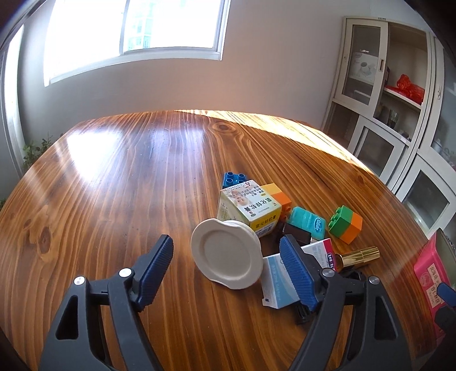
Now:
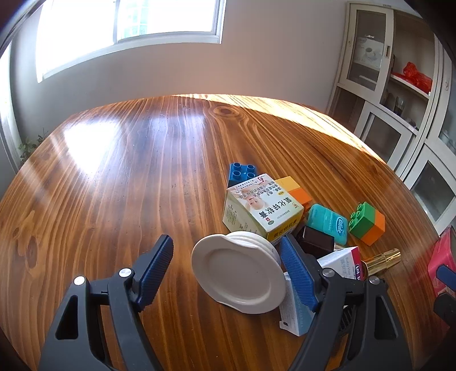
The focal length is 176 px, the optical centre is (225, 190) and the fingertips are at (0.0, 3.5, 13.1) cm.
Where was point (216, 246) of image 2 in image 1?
[211, 228]
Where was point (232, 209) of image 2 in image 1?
[224, 206]
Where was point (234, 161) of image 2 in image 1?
[228, 171]
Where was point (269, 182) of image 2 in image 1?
[254, 186]
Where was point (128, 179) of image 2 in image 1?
[137, 183]
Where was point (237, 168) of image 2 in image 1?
[230, 176]
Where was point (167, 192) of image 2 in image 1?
[171, 195]
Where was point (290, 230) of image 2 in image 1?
[272, 225]
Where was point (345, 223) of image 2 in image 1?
[323, 223]
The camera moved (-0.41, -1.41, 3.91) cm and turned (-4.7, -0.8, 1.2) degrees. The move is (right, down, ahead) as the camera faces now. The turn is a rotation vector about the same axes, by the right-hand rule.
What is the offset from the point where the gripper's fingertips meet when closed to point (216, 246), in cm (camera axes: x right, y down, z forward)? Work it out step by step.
Same point in image 1: (211, 228)
Lens distortion: small
Corrected for the turn = (211, 228) rotated by (4.7, 0.8, -1.2) degrees = (214, 213)
Disparity in y = 213 - 246 = -33 px
Pixels from centre = 213 - 190 = 23 px
Depth = (focal length * move down - pixels from centre * move ahead) / disparity = (176 * (-1.41) - 23 * 3.91) / (-33) = (-248.16 - 89.93) / (-33) = -338.09 / (-33) = 10.2 cm
Right of the camera: about -0.5 cm
Down from the camera: about 3.4 cm
From the fingertips = (right, down, depth) - fingertips = (-0.5, 3.4, 10.2) - (0.0, 3.5, 13.1) = (-0.5, -0.1, -2.9) cm
Between the fingers? maybe
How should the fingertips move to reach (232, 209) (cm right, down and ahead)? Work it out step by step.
Same point in image 1: (224, 206)
Lens distortion: small
Corrected for the turn = (224, 206) rotated by (4.7, 0.8, -1.2) degrees = (227, 192)
Disparity in y = 192 - 209 = -17 px
Pixels from centre = 192 - 190 = 2 px
Depth = (focal length * move down - pixels from centre * move ahead) / disparity = (176 * (-1.41) - 2 * 3.91) / (-17) = (-248.16 - 7.82) / (-17) = -255.98 / (-17) = 15.1 cm
Right of the camera = (x - centre x) * depth / focal length = (232 - 225) * 15.1 / 176 = 0.6 cm
Down from the camera = (y - centre y) * depth / focal length = (209 - 190) * 15.1 / 176 = 1.6 cm
From the fingertips = (right, down, depth) - fingertips = (0.6, 1.6, 15.1) - (0.0, 3.5, 13.1) = (0.6, -1.9, 2.0) cm
Between the fingers? no
